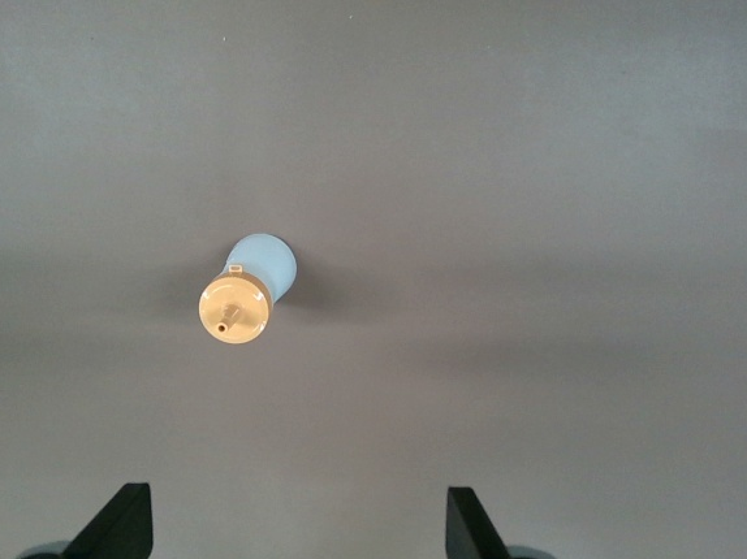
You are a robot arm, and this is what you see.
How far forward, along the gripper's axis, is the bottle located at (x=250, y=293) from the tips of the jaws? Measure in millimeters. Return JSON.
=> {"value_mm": 218}
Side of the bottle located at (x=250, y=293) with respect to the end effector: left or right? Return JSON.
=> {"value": "left"}
